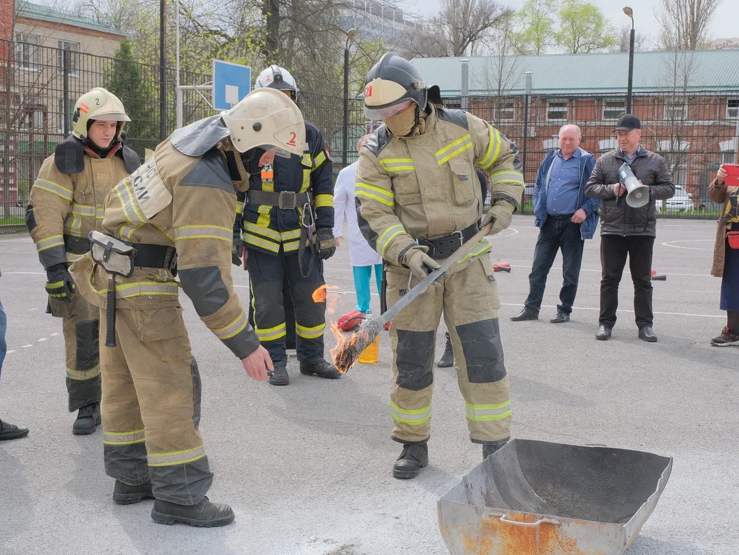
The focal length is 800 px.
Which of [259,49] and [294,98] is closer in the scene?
[294,98]

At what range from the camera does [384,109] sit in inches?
174

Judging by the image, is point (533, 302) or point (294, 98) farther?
point (533, 302)

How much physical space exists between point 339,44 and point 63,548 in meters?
26.9

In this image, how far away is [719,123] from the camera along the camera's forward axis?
33234 mm

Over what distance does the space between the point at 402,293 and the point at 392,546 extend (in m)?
1.53

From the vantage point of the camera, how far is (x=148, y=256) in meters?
3.81

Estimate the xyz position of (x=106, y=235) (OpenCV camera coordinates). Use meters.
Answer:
(-1.28, -0.20, 3.87)

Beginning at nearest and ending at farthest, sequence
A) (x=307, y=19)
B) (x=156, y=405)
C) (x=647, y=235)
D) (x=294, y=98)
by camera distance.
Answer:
(x=156, y=405) → (x=294, y=98) → (x=647, y=235) → (x=307, y=19)

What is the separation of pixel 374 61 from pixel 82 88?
746 inches

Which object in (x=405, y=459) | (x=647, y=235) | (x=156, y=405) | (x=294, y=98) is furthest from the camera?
(x=647, y=235)

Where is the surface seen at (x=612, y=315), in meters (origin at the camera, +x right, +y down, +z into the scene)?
(2.52, 0.39, 8.31)

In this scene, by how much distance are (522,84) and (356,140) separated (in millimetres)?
23998

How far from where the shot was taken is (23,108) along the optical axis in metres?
17.5

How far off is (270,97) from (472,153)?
1404 millimetres

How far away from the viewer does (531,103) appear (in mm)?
27749

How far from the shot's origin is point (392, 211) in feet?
15.2

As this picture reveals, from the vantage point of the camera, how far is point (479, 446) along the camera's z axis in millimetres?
5062

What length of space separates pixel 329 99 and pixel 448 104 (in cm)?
1351

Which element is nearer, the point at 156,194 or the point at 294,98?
the point at 156,194

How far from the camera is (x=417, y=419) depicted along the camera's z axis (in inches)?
184

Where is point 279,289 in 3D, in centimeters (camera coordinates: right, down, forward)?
(-75, 10, 661)

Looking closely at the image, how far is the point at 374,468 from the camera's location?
4.71 metres
